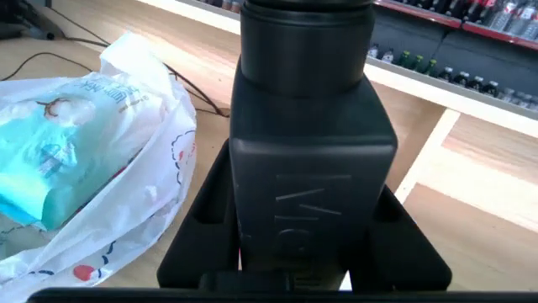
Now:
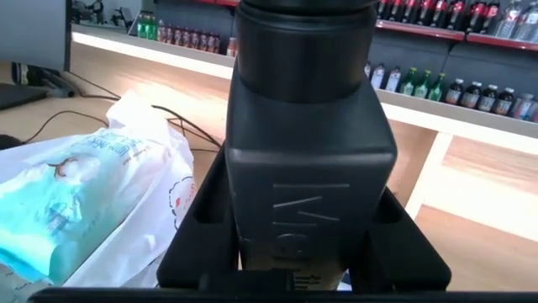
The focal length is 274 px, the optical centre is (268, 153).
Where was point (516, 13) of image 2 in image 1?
[513, 5]
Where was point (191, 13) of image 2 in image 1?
out of view
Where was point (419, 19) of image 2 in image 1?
[419, 2]
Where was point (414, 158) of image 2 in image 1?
[412, 135]
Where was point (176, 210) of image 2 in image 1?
[179, 163]
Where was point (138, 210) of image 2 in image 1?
[140, 160]
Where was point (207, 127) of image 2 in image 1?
[203, 86]
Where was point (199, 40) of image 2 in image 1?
out of view
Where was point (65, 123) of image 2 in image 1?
[44, 66]
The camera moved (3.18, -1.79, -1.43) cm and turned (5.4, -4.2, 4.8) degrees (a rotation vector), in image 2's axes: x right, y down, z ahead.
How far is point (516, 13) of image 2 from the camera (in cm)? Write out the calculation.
Same point in image 1: (513, 5)
Lens distortion: small
Corrected for the turn = (513, 5) rotated by (-5.4, 4.2, -4.8) degrees = (525, 7)
Shift in x = 525 - 516 = 9 px, too small to triangulate
Depth: about 133.4 cm
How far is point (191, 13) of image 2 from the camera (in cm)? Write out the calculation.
Same point in image 1: out of view, so can't triangulate
Depth: about 212.7 cm
